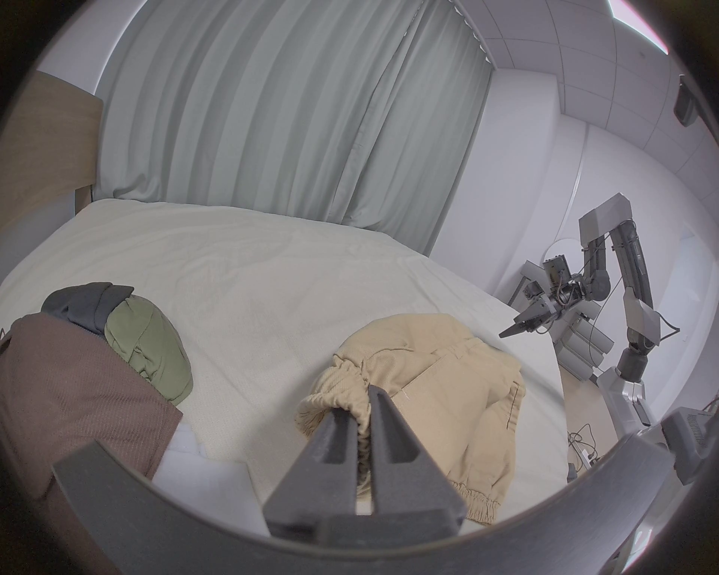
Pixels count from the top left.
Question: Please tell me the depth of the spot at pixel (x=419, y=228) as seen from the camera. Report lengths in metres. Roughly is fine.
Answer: ~1.9 meters

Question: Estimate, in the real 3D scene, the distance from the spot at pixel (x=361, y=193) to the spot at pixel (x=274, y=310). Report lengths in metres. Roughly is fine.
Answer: ~1.3 meters

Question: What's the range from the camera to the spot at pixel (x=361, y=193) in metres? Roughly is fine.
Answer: ~1.3 meters

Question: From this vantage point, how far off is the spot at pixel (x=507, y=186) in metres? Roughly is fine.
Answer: ~1.6 meters

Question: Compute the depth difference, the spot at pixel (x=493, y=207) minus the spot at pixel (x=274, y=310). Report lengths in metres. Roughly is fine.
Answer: ~1.5 meters

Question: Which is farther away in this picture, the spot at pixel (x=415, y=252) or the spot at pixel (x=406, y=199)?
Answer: the spot at pixel (x=406, y=199)

